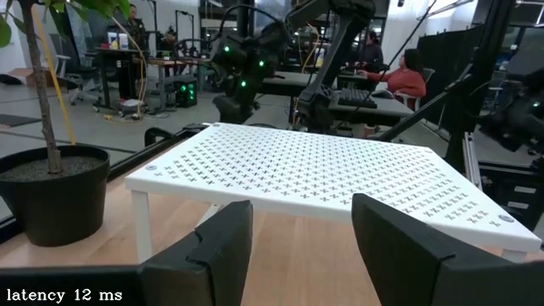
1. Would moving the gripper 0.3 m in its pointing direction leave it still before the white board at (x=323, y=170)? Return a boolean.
false
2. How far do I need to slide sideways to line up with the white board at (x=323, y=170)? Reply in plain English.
For the white board at (x=323, y=170): 0.040 m right.
